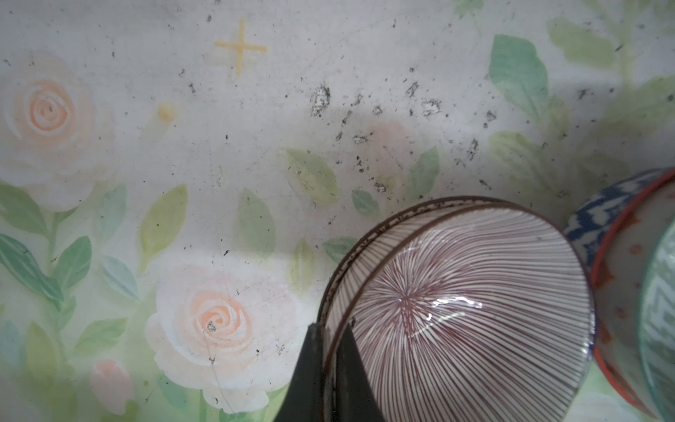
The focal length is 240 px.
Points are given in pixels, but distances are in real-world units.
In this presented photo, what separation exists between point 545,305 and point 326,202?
12.1cm

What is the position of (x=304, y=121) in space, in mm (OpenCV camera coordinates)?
(-16, -50, 154)

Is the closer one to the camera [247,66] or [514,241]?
[514,241]

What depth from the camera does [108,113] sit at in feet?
0.520

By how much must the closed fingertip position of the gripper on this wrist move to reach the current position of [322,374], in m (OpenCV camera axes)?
(-0.001, -0.006, -0.027)

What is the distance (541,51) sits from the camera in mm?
144

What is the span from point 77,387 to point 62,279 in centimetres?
8.2

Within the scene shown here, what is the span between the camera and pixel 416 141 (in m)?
0.152

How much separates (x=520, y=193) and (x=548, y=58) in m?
0.078

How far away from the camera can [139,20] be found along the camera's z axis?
0.151 meters

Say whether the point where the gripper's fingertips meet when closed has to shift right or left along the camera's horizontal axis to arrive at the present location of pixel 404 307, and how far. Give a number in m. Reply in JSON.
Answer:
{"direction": "right", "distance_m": 0.042}

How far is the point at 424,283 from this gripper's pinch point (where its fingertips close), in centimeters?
6.2

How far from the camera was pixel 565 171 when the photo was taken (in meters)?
0.151

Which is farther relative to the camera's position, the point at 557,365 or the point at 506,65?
the point at 506,65

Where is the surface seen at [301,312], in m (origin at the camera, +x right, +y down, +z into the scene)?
(-0.019, 0.072, 0.168)

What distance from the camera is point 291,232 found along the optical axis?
16.2cm

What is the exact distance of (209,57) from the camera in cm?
15.2

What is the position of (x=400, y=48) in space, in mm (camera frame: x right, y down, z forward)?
(44, -90, 147)

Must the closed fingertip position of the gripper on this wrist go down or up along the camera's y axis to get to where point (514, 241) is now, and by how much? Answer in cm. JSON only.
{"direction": "up", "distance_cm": 3.5}

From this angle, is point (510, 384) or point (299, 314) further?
point (299, 314)

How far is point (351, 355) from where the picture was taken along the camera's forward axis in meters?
0.074

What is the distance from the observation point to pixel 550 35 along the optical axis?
143 mm

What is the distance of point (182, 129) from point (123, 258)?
0.317 feet

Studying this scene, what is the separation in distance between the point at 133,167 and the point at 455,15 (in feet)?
0.747

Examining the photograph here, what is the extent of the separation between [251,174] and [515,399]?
0.590 feet
